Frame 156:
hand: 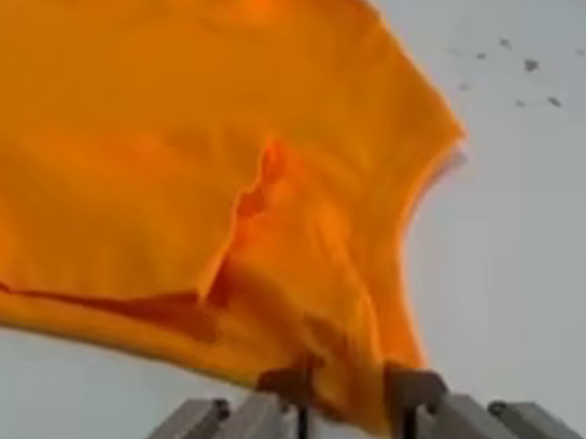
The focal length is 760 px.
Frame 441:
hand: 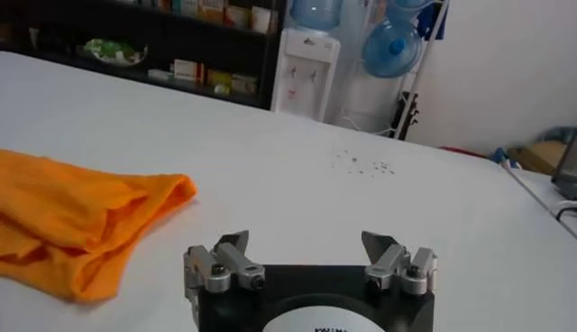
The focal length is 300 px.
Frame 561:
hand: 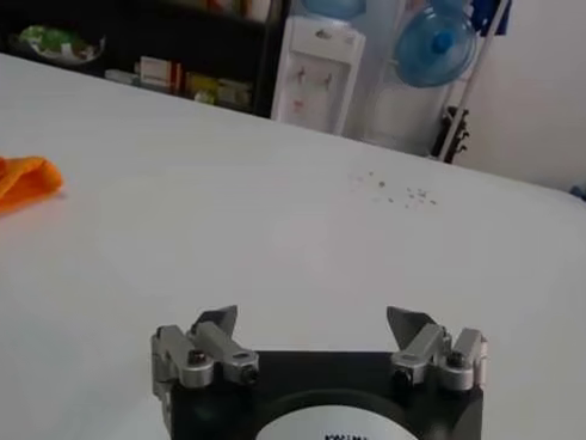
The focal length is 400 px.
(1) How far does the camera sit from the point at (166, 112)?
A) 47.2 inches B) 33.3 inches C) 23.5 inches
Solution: C)
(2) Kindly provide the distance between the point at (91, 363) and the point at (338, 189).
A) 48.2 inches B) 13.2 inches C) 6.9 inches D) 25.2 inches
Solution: B)
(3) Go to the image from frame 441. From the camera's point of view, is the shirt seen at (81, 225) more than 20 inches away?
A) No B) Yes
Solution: A)
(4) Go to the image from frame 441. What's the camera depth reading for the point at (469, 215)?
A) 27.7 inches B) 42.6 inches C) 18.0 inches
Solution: C)
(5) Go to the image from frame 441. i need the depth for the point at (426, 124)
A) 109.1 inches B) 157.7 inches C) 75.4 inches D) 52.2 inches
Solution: C)
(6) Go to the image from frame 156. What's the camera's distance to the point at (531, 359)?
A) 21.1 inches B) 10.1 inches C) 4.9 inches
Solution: B)
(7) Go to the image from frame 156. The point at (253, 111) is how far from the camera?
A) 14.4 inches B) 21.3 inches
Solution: A)
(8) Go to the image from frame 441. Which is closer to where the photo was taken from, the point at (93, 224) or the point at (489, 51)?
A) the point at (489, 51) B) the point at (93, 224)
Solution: B)
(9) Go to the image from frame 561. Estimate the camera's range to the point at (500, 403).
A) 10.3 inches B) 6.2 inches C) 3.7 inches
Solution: A)
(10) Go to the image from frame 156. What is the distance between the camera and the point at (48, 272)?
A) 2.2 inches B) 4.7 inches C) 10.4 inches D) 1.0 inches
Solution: C)
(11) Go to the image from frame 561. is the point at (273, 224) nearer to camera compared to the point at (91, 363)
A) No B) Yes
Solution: A)
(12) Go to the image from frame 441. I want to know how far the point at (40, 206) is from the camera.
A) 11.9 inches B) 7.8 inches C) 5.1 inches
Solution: A)
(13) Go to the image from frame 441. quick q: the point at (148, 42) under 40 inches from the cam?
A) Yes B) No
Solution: B)
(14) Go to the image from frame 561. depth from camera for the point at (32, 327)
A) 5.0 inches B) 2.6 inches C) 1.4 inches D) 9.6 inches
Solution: D)
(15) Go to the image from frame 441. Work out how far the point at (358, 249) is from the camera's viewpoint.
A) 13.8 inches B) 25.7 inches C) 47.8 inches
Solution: A)
